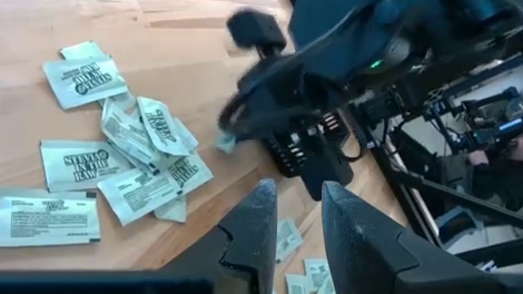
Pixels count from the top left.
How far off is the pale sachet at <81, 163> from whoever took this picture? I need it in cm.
Approximately 25.0 cm.
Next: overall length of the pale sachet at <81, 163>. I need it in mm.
Roughly 60 mm.
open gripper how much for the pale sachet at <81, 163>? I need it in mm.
My estimate is 34 mm.
